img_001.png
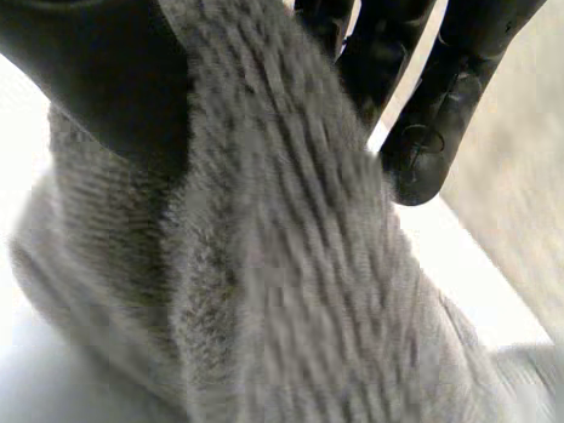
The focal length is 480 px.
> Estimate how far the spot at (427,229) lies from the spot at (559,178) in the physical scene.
About 17.1 cm.
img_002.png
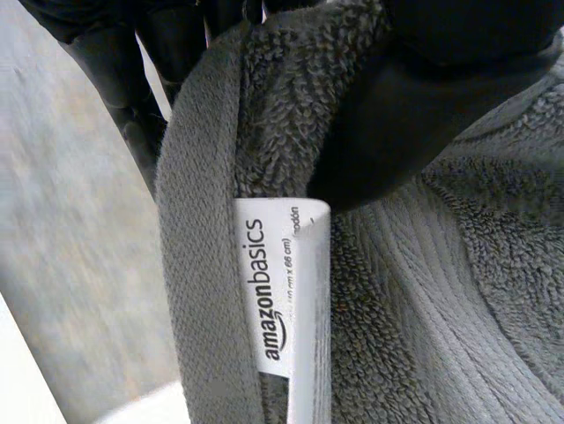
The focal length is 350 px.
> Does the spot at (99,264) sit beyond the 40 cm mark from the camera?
Yes.
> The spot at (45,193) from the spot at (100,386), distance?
About 28.0 cm.
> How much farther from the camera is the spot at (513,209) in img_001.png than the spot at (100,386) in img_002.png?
13.3 cm.
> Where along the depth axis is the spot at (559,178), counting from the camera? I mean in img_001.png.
About 58.9 cm.
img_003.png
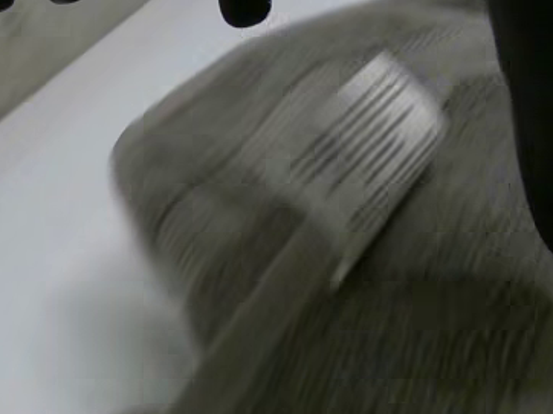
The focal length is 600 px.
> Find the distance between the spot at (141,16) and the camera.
About 68.5 cm.
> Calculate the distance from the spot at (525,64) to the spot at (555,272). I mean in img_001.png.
About 25.9 cm.
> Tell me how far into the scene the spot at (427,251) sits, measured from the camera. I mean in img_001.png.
About 55.1 cm.
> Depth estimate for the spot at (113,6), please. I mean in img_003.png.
About 70.3 cm.
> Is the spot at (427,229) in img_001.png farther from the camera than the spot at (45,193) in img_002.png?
Yes.
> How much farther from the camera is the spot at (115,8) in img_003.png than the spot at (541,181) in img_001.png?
10.4 cm.
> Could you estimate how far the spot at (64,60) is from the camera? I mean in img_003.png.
About 66.6 cm.
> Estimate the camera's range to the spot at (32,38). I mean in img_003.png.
About 63.5 cm.
